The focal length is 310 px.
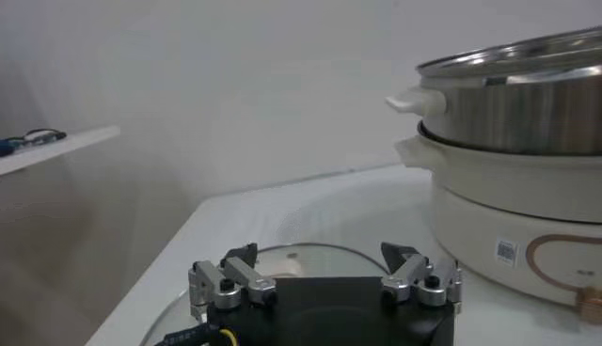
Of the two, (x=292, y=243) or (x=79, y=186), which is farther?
(x=79, y=186)

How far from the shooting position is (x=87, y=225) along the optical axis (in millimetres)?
788

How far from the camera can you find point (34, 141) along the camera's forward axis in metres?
0.52

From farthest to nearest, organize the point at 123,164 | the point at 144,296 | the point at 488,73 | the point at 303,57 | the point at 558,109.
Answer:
the point at 123,164 > the point at 303,57 > the point at 144,296 > the point at 488,73 > the point at 558,109

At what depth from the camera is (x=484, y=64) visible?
253 mm

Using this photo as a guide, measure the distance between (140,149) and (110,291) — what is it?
17.38 inches

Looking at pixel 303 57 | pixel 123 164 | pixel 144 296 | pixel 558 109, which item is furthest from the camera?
pixel 123 164

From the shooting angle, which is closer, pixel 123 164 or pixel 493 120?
pixel 493 120

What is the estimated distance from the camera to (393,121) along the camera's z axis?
0.67 m

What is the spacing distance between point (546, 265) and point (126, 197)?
32.10 inches

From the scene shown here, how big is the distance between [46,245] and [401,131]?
37.50 inches

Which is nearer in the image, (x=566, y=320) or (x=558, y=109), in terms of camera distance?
(x=558, y=109)

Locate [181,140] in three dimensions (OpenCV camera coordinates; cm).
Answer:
(-28.1, -8.1, 70.5)

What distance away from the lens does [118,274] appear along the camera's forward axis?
835mm

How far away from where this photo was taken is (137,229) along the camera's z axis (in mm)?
787

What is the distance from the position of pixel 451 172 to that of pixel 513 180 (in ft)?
0.20

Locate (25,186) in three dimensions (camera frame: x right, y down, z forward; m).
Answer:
(-0.690, 0.026, 0.759)

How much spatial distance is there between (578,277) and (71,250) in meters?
1.02

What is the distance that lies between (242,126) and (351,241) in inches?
14.86

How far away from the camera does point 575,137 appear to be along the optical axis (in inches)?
8.65

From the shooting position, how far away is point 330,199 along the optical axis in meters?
0.60

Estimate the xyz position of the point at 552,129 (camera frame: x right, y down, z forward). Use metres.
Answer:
(0.185, -0.035, 0.227)

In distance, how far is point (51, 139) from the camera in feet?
1.72
